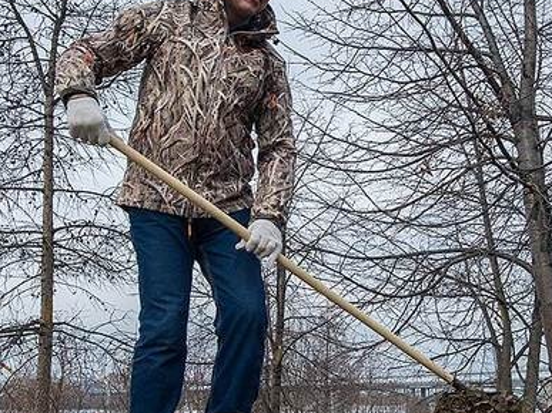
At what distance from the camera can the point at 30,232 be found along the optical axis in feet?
27.6

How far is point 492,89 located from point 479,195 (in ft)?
5.78

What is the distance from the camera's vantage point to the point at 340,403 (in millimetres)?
12577

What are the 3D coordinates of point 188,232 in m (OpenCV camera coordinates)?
(-0.33, 0.10, 3.53)

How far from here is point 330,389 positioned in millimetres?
10353

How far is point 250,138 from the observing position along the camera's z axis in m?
3.75

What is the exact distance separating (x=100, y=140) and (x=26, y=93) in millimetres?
5468

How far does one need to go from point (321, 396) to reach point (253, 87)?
8.78 meters

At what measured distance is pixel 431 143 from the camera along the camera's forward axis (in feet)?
20.0

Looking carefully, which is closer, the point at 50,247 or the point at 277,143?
the point at 277,143

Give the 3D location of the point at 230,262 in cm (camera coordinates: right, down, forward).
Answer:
(-17, 21, 349)

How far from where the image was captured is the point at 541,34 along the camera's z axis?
22.0 ft

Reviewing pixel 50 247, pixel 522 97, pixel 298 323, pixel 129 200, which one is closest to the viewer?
pixel 129 200

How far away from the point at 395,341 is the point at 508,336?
6283 millimetres

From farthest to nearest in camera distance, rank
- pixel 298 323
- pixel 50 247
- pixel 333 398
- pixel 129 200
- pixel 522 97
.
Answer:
pixel 333 398
pixel 298 323
pixel 50 247
pixel 522 97
pixel 129 200

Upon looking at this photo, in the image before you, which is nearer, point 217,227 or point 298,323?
point 217,227

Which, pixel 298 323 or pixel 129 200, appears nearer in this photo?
pixel 129 200

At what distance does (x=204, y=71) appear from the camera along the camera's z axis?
356cm

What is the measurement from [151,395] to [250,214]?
0.80 meters

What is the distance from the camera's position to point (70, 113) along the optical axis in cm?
340

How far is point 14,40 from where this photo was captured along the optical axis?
8.56m

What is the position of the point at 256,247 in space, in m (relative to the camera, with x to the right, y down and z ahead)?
(-0.07, 0.15, 3.37)

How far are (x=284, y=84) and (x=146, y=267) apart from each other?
38.1 inches
